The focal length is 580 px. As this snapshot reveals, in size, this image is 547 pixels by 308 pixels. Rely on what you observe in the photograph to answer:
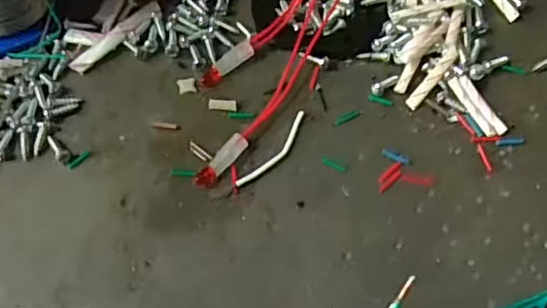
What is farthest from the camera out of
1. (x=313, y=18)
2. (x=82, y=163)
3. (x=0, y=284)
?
(x=313, y=18)

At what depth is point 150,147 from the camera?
231mm

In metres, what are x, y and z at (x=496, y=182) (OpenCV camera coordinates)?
(0.087, 0.011, 0.226)

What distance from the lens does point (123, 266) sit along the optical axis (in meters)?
0.211

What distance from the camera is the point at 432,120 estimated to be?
0.238m

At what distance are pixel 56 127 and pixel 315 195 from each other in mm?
108

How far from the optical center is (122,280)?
0.685 ft

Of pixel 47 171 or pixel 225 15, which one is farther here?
pixel 225 15

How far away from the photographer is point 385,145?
0.764 feet

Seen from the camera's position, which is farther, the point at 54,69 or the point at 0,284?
the point at 54,69

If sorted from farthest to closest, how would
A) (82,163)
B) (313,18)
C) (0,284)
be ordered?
(313,18), (82,163), (0,284)

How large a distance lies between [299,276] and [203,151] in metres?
0.062

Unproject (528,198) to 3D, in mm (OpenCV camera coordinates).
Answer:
(99, 17, 224)

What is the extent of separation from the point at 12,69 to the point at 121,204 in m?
0.076

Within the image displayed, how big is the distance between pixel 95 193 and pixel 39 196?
0.83 inches

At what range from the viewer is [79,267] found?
210 mm

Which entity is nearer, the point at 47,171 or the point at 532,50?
the point at 47,171

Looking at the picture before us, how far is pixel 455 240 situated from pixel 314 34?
0.104 m

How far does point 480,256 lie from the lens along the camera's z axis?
0.702 ft

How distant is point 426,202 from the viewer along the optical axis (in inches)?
8.76

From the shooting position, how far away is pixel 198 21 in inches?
9.93

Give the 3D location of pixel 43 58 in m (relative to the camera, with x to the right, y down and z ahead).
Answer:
(-0.098, -0.040, 0.244)

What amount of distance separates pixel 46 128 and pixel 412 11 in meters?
0.162
